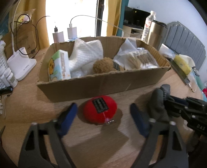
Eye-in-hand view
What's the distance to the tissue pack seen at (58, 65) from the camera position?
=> 103 mm.
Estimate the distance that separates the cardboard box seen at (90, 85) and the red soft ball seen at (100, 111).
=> 37 mm.
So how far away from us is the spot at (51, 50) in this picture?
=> 140 mm.
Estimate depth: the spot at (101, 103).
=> 109 mm.
